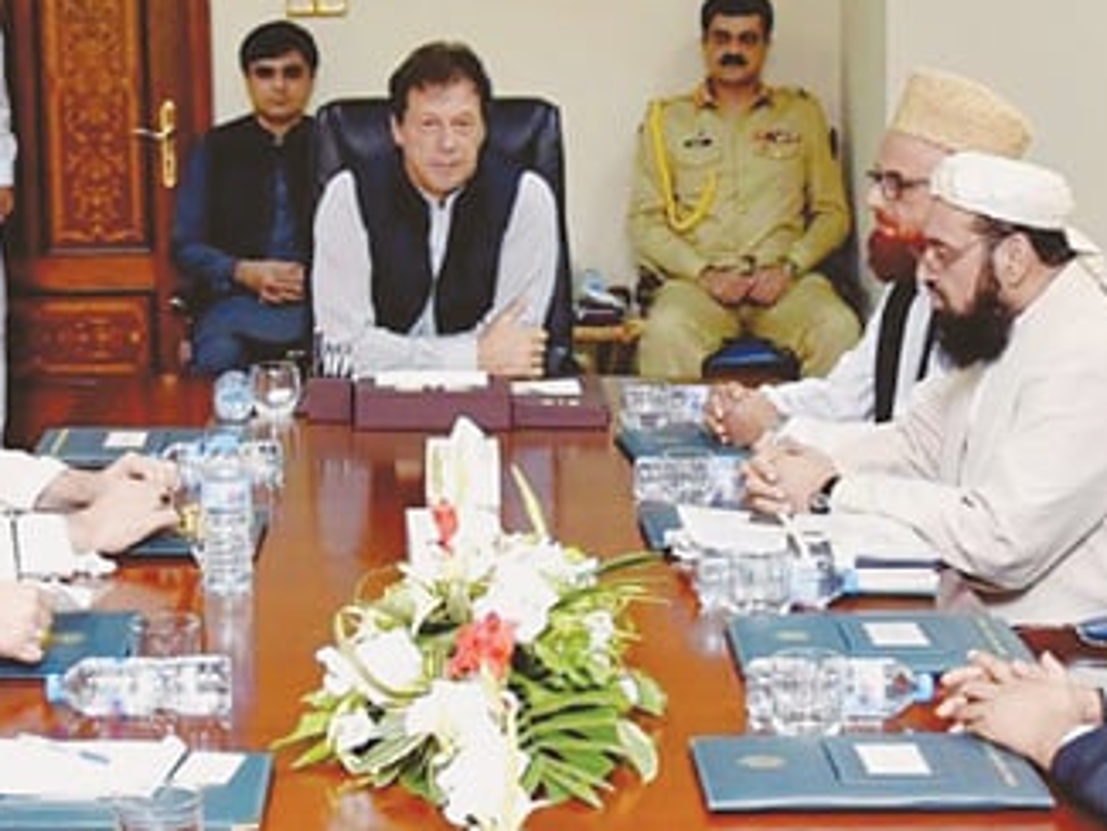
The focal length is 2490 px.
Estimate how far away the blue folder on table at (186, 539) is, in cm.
334.2
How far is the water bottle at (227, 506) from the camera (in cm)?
311.7
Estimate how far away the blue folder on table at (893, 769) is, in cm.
235.0
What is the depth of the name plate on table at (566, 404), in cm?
456.4
